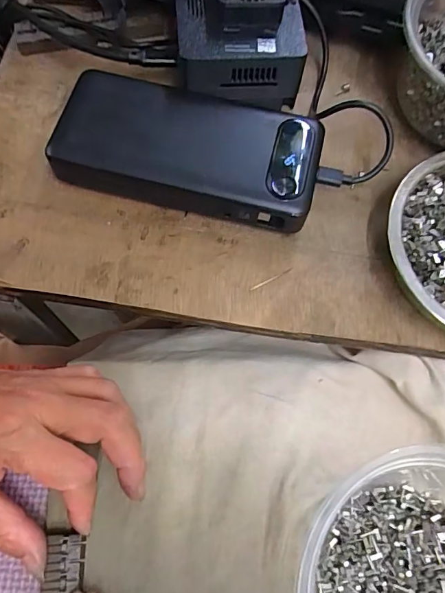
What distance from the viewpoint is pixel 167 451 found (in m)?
0.25

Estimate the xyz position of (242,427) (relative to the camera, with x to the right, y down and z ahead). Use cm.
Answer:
(1.1, 7.6, 25.8)

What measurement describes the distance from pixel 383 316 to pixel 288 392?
0.234 feet

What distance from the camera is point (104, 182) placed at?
0.880 ft

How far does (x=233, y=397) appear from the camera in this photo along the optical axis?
26.7 centimetres

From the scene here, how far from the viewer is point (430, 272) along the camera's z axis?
24.4cm

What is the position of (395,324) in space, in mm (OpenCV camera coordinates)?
(100, 17, 257)

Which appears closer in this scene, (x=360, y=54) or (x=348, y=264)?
(x=348, y=264)

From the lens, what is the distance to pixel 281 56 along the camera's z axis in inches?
10.45

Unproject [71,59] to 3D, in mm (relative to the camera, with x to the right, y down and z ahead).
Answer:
(-105, -164, 316)

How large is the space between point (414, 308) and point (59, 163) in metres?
0.22

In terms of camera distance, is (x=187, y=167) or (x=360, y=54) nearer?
(x=187, y=167)

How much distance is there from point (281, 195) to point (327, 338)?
0.283 ft

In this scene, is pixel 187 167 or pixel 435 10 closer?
pixel 187 167

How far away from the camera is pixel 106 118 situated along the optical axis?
0.27 meters

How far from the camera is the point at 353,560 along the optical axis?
23.0 centimetres

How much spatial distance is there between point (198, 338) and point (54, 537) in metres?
0.15

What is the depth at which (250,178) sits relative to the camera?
0.26m

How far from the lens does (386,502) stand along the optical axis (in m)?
0.24

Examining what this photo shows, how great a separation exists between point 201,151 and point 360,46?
0.15m

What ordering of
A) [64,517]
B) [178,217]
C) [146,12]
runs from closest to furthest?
[64,517] < [178,217] < [146,12]

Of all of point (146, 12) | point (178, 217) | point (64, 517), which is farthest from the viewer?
point (146, 12)
